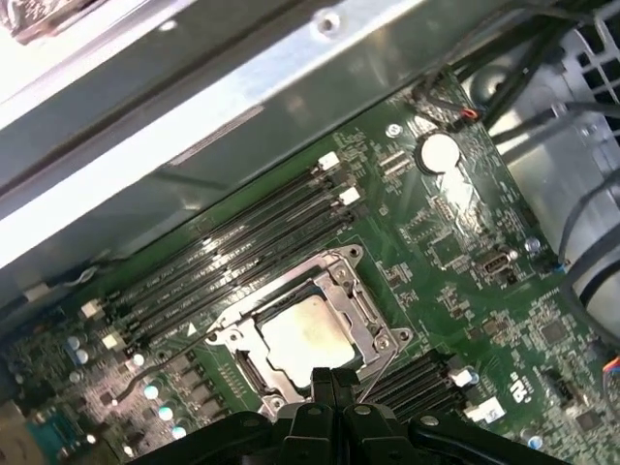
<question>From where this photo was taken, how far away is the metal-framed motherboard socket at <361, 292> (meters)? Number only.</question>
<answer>0.213</answer>
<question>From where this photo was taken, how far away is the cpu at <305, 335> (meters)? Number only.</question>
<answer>0.213</answer>
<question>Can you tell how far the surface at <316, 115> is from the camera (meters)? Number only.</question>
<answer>0.160</answer>
